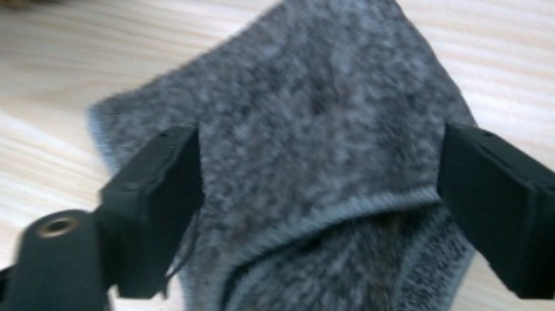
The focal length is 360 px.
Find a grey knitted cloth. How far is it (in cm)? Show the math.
Position in the image: (320, 100)
Opposite edges: (195, 242), (463, 105)
Size in the image = √((463 − 195)² + (242 − 105)²) = 301 px
Real size ≈ 11.7 cm
Depth = focal length × real size ÷ size in the image = 360 × 11.7 ÷ 301 = 14.0 cm
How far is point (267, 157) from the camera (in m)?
0.15
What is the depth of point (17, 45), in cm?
20.0
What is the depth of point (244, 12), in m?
0.20
